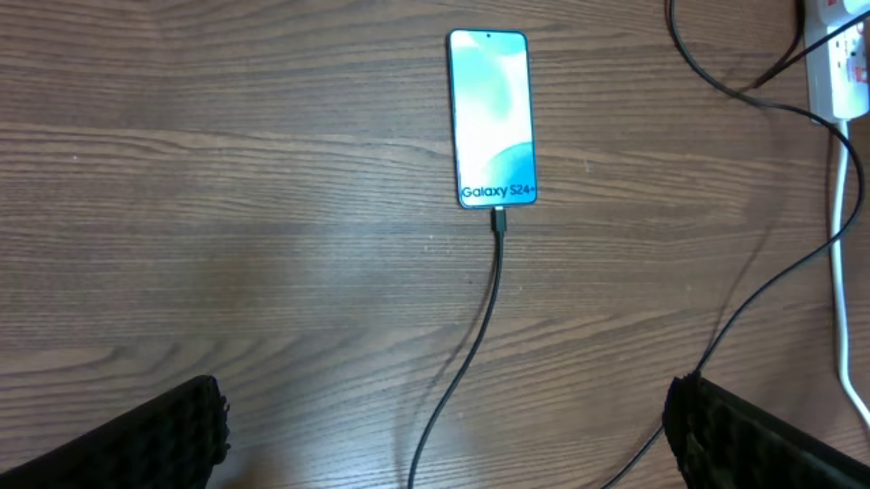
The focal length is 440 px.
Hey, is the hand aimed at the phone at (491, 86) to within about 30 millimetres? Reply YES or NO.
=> NO
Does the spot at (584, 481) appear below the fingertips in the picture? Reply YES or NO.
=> YES
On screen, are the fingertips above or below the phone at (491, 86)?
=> below
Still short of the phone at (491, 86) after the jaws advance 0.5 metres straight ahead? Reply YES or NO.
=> NO
